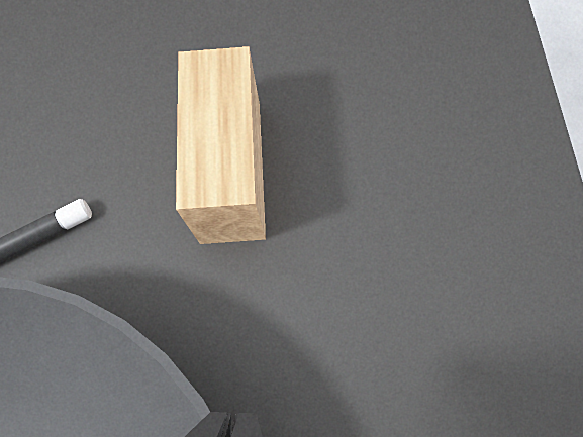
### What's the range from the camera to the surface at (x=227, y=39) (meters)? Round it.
About 0.24 meters

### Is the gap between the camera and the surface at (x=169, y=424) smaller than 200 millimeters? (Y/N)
Y

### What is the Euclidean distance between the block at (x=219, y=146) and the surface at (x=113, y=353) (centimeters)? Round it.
About 7 centimeters

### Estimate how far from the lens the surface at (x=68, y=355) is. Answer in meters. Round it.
About 0.18 meters

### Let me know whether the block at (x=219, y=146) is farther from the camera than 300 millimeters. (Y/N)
N

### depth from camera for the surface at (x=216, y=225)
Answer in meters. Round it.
About 0.19 meters

